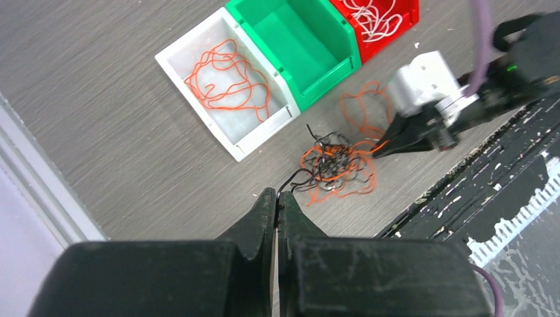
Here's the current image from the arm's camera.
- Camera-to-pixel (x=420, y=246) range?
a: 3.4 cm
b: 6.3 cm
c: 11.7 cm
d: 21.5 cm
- a
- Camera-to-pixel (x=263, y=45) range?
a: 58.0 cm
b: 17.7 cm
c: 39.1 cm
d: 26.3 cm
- c
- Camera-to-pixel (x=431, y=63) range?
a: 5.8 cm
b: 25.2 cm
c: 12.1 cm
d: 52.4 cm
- b
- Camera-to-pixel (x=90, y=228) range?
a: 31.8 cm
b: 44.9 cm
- b
